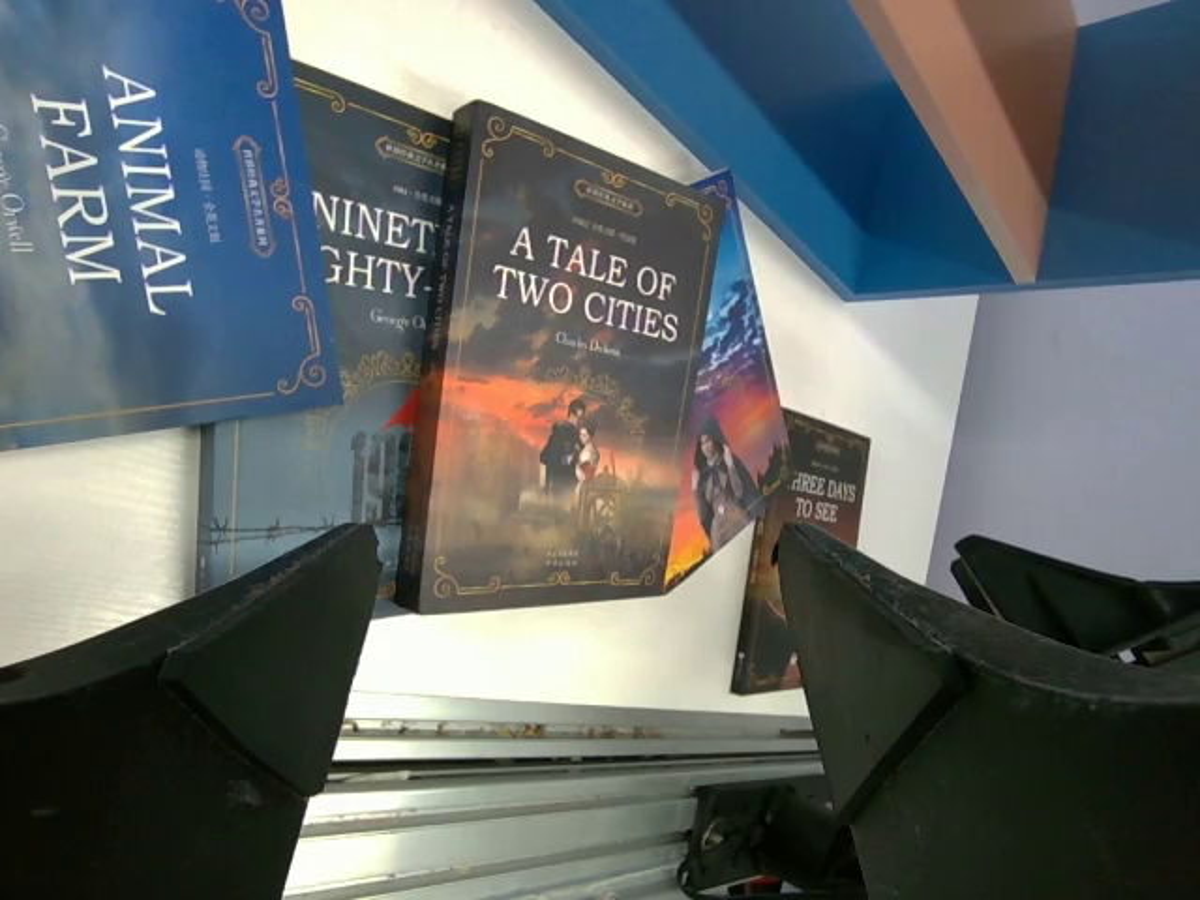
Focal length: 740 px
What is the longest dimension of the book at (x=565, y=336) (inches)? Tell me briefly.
Around 8 inches long.
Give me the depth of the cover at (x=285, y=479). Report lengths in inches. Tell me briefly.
Depth: 10 inches.
